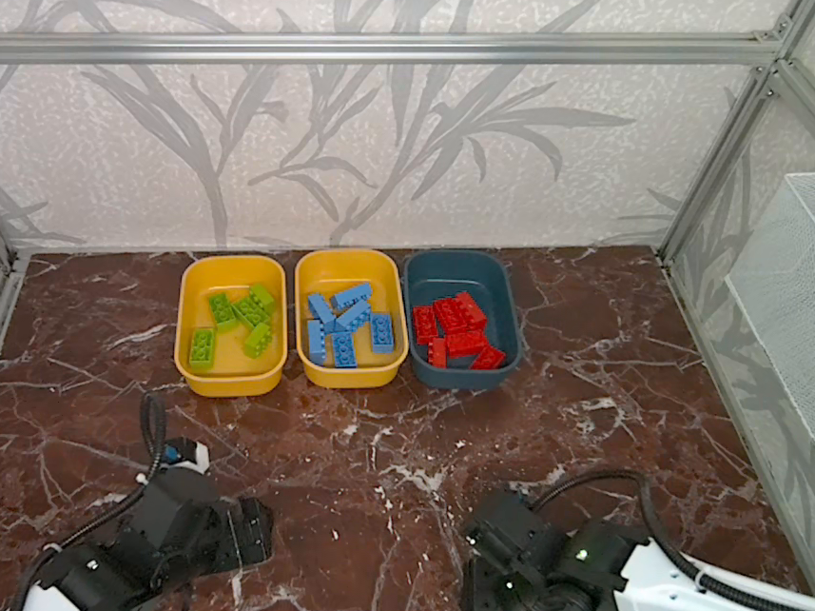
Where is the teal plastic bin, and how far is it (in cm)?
(495, 295), 113.7 cm
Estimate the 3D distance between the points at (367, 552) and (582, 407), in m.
0.394
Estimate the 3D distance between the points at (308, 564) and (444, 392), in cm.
32.9
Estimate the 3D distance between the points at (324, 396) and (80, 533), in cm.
48.0
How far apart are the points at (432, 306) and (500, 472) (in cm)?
28.4
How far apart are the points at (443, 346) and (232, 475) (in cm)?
37.2
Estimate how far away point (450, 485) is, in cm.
95.7
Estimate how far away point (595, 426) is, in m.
1.012
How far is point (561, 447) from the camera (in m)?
0.993
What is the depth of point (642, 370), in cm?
107.6
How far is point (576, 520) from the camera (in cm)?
93.5
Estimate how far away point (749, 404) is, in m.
1.075
